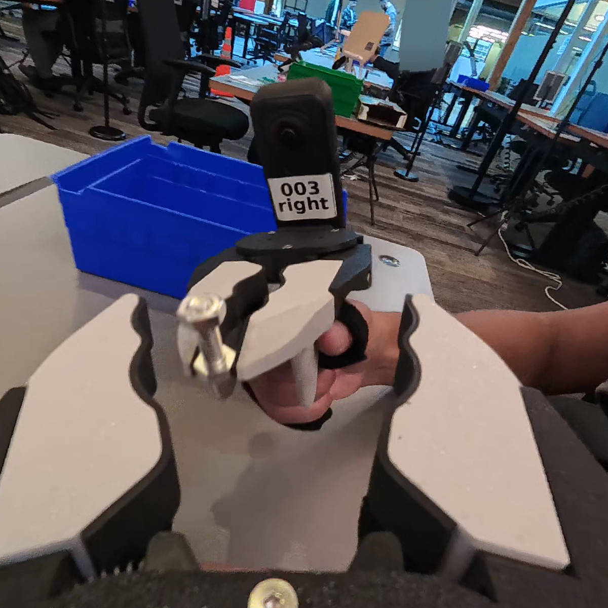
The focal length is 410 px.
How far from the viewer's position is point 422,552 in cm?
6.7

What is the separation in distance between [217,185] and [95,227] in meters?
0.21

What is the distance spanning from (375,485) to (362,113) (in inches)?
70.18

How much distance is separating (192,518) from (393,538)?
23.7cm

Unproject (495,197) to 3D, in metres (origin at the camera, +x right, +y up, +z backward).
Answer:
(1.844, 1.027, -4.151)

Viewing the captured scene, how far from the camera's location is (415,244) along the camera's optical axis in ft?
8.93

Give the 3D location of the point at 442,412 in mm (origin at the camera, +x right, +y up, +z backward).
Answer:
(27, -22, -82)

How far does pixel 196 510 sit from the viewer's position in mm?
258

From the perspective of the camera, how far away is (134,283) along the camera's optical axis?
0.43m

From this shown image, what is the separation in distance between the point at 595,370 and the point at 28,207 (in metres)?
0.68

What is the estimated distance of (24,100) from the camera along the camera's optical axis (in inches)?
111.93

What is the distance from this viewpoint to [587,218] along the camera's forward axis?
9.033ft

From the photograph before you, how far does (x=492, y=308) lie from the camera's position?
2.25 metres

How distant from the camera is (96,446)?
0.230 feet

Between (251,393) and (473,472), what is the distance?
0.677ft

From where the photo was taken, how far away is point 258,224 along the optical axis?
582 millimetres

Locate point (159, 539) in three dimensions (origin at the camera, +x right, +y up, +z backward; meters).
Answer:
(-0.021, -0.034, -0.056)

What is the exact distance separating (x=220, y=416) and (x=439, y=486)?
0.28 meters
